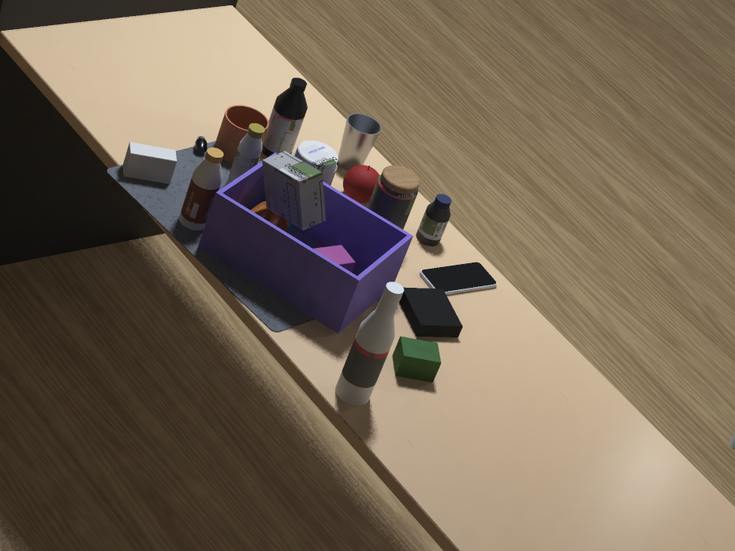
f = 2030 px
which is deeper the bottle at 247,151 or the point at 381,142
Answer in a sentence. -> The point at 381,142 is the more distant one.
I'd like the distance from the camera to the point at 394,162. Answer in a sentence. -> That's 5.20 m.
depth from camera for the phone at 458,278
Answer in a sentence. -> The phone at 458,278 sits about 3.74 m away.
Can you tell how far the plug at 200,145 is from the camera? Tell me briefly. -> About 3.80 m.
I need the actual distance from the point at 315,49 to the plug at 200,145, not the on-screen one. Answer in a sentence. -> I'd say 1.78 m.
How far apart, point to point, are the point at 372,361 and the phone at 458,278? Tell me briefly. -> About 0.48 m, straight-line.
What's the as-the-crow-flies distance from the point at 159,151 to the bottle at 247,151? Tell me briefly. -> Just about 0.16 m.
